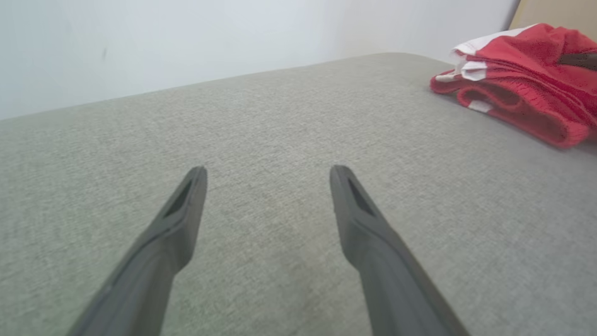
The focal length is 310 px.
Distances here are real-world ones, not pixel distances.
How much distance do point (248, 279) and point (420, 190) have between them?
0.375ft

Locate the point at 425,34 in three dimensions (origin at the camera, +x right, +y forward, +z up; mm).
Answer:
(332, 833, 350)

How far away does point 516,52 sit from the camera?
0.311m

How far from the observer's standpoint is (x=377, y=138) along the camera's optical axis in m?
0.228

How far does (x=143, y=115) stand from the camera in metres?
0.226

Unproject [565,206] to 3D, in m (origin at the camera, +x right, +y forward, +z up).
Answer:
(0.162, 0.196, -0.023)

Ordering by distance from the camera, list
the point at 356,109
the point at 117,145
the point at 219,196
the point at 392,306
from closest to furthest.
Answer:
the point at 392,306, the point at 219,196, the point at 117,145, the point at 356,109

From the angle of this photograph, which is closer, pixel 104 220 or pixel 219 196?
pixel 104 220

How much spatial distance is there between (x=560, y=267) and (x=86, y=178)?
241 mm

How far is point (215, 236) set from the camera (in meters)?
0.132

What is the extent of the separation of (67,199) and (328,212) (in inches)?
5.08

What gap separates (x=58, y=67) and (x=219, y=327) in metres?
0.417

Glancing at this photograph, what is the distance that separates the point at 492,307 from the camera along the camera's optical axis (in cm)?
12.7

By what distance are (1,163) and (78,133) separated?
0.048 m

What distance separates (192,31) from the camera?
0.451m

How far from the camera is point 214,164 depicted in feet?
0.581

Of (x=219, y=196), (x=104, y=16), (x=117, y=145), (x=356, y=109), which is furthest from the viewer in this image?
(x=104, y=16)

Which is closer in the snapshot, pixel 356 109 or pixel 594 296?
pixel 594 296

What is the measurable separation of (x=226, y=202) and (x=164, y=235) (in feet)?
0.248

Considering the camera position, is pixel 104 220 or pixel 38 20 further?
pixel 38 20

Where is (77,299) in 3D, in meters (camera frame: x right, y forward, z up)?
(-0.078, 0.098, -0.047)

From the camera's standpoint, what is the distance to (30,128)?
0.633 feet

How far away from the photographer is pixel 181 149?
0.609 ft
